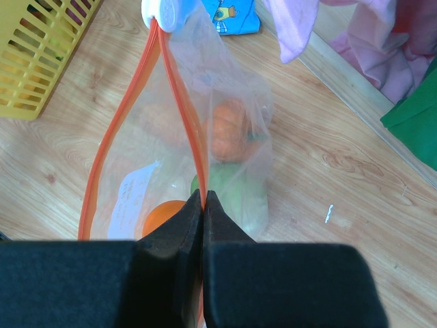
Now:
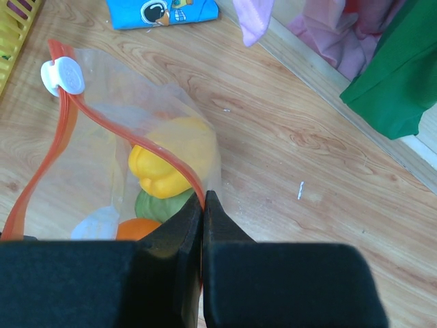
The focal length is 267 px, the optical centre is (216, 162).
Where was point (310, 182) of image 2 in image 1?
[340, 206]
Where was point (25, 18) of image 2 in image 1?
[80, 23]
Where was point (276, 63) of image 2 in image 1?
[315, 80]
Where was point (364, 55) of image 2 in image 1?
[412, 78]
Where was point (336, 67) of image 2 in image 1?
[380, 89]
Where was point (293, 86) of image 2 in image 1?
[331, 104]
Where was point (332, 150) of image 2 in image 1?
[368, 175]
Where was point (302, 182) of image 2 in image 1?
[331, 205]
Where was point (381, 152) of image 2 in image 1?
[423, 182]
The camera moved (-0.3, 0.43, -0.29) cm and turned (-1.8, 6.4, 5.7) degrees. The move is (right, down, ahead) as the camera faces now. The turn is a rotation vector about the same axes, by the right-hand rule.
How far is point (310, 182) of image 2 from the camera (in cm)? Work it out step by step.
Same point in image 1: (340, 206)
Lens distortion: small
With the camera's turn undone = (340, 206) rotated by (1.8, -6.4, -5.7) degrees = (308, 185)
Shift in y = 185 - 182 = 3 px, too small to triangulate
Depth by eye ≈ 37.9 cm
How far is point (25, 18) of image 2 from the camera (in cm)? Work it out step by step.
Same point in image 1: (80, 23)
Lens distortion: small
With the camera's turn undone = (80, 23) rotated by (1.8, -6.4, -5.7) degrees = (22, 19)
Shift in x = 22 - 25 = -3 px, too small to triangulate
Depth by eye ≈ 37.2 cm
